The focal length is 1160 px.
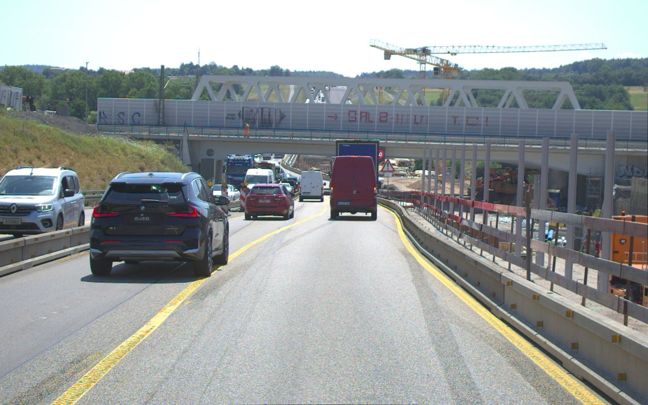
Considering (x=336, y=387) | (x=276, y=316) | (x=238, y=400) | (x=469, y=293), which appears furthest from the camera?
(x=469, y=293)

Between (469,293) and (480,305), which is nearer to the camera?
(480,305)

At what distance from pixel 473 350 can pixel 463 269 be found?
25.8ft

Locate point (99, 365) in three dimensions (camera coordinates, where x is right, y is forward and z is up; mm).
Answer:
(-1792, 9335, -1336)

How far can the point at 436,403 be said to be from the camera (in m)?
7.96

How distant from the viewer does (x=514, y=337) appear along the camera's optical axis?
11.3 meters

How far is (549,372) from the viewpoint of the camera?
9391 mm

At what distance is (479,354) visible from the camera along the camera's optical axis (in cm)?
1031

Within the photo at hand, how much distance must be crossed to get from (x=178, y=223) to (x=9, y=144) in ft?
190

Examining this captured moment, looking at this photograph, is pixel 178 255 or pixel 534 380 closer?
pixel 534 380

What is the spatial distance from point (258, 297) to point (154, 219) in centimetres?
250

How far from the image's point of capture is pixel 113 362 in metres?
9.53

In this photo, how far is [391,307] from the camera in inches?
551

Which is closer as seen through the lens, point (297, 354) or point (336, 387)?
point (336, 387)

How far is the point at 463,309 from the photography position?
14.0m

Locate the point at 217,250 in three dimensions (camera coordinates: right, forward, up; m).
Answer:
(-1.60, 17.63, -0.80)

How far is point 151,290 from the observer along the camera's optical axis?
15.7 m

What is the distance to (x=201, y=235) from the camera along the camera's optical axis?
658 inches

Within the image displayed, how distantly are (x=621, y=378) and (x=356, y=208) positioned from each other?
38.8m

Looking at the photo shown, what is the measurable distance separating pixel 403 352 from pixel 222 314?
3272 millimetres

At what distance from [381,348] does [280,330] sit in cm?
149

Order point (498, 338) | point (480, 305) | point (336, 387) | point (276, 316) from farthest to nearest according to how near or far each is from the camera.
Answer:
point (480, 305) > point (276, 316) > point (498, 338) > point (336, 387)

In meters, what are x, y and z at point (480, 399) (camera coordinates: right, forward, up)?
(1.12, 8.18, -1.41)
